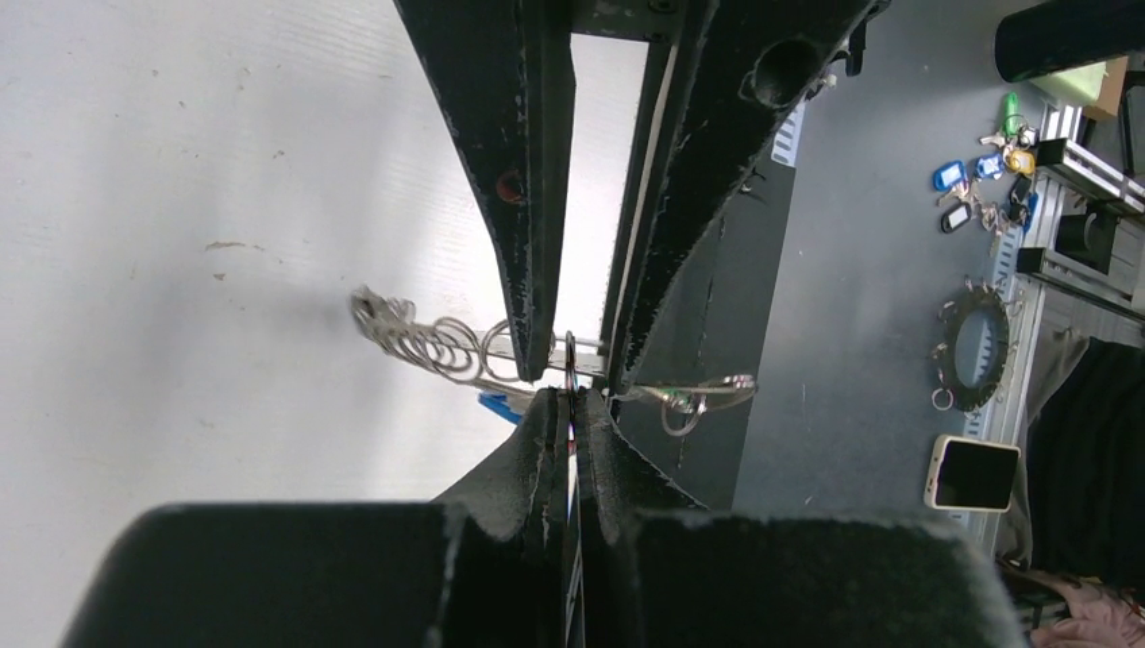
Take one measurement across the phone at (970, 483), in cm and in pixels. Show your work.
Actual size: about 7.7 cm
Edge pixels: (966, 510), (978, 442)
Apparent size = sqrt((978 - 966)^2 + (510 - 442)^2) = 69 px
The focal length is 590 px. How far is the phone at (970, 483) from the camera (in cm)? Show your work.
Distance from the camera = focal length * actual size / apparent size = 590 * 7.7 / 69 = 65.8 cm
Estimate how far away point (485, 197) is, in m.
0.099
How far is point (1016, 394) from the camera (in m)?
0.696
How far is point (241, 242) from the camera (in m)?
0.307
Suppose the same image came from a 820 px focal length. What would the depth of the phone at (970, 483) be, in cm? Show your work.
Distance from the camera = focal length * actual size / apparent size = 820 * 7.7 / 69 = 91.5 cm
